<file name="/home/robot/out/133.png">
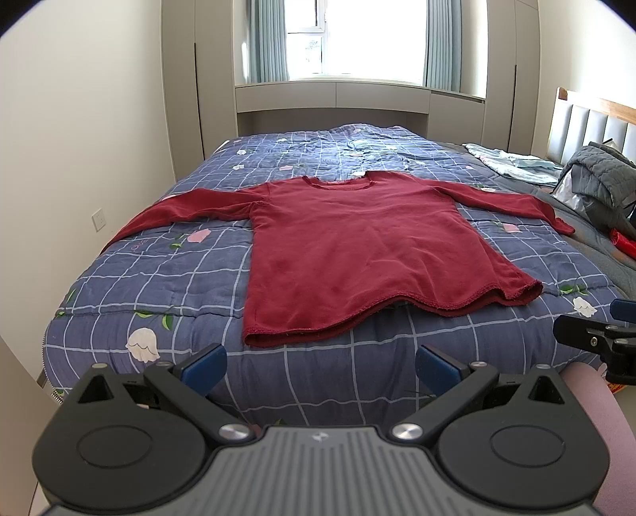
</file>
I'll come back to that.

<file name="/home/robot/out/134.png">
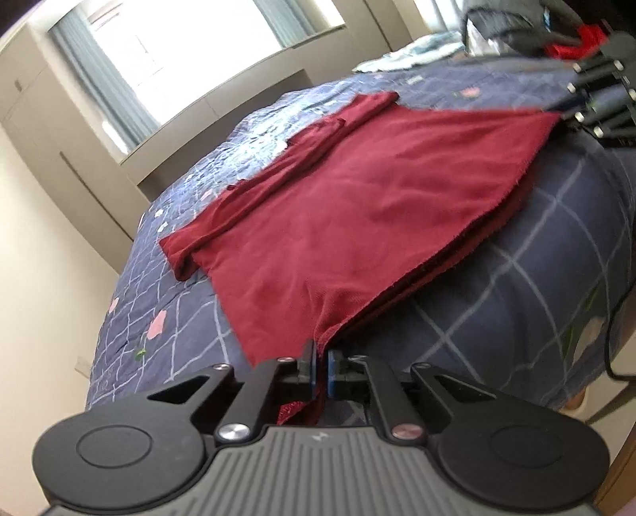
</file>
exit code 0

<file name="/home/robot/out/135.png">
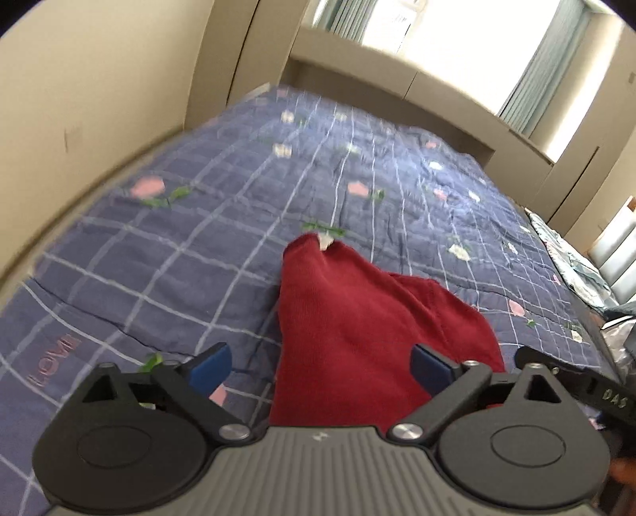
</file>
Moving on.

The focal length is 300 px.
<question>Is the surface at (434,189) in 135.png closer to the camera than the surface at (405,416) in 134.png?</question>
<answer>no</answer>
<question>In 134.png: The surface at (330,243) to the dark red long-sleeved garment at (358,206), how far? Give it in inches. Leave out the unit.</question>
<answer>1.9</answer>
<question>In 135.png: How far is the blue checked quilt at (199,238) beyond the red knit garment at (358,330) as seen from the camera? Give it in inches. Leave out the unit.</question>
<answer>2.8</answer>
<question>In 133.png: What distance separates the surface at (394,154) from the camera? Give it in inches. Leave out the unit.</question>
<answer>35.7</answer>
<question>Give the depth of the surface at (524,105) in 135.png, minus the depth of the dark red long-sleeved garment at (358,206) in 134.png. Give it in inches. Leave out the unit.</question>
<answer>50.2</answer>
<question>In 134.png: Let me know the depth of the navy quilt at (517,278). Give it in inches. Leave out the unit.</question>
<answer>6.0</answer>
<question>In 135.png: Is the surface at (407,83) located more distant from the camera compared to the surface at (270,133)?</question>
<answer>yes</answer>
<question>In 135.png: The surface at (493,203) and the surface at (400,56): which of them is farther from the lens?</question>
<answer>surface at (400,56)</answer>
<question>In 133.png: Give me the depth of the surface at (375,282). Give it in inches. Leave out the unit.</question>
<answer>12.2</answer>
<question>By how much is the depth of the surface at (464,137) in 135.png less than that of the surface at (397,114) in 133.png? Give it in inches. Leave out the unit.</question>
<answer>12.9</answer>
